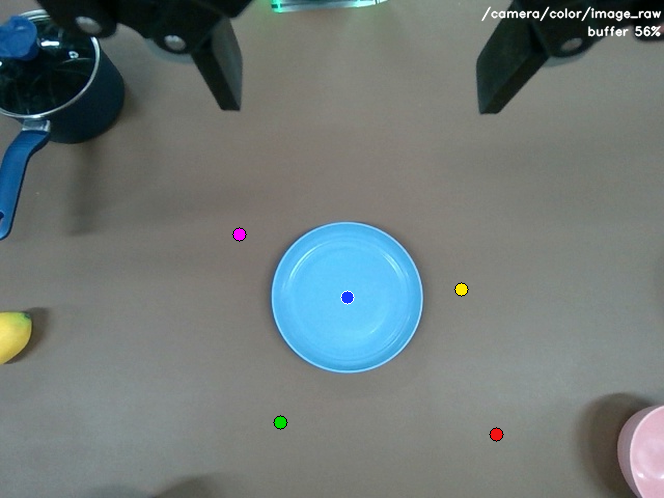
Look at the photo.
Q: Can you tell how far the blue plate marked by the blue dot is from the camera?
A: approx. 54.8cm
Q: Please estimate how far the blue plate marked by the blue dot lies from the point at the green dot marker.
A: approx. 18.3cm
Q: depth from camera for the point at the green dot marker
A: approx. 51.5cm
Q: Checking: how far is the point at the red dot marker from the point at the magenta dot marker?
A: approx. 43.3cm
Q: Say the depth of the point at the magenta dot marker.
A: approx. 57.4cm
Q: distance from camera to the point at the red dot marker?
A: approx. 51.0cm
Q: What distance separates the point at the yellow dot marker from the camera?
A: approx. 55.3cm
